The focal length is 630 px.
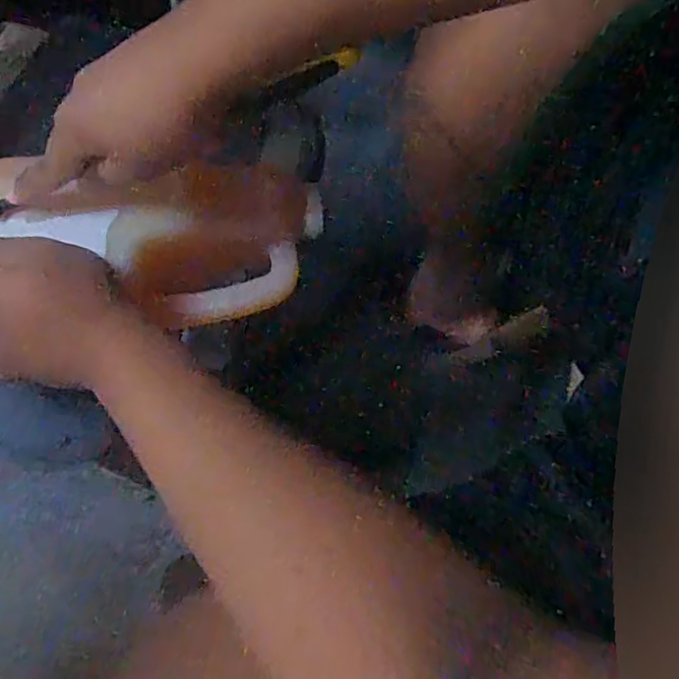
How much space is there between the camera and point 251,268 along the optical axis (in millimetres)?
449

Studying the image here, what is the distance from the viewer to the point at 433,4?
36.7 centimetres

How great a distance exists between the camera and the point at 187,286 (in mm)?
435

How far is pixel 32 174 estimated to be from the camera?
14.04 inches

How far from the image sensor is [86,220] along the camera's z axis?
0.400 m

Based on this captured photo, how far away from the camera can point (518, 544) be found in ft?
1.220
